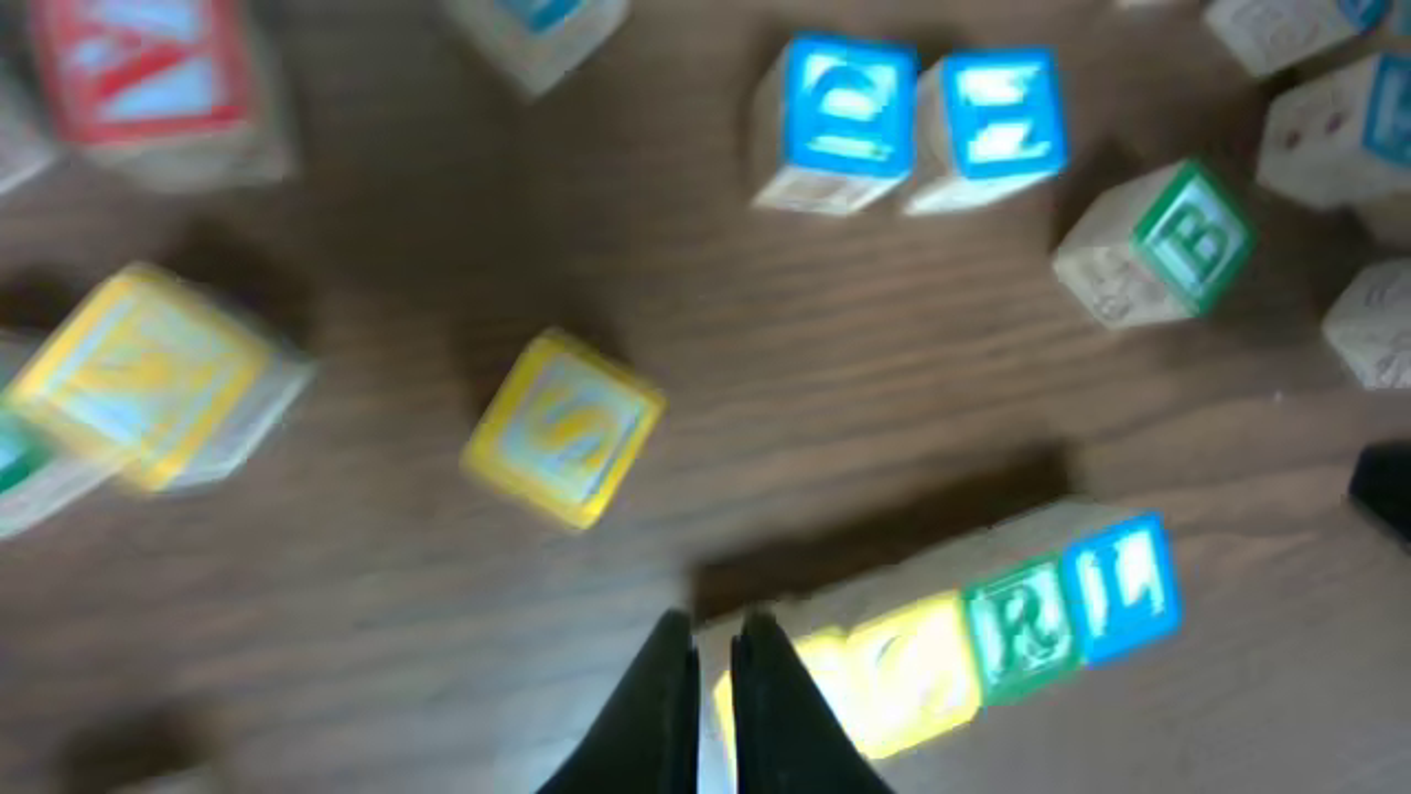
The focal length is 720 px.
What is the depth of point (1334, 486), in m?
0.234
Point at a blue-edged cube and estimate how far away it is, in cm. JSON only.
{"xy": [834, 135], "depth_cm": 16.2}
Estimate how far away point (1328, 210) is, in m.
0.235
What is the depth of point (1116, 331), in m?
0.215
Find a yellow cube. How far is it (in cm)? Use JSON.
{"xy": [569, 417], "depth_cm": 14.7}
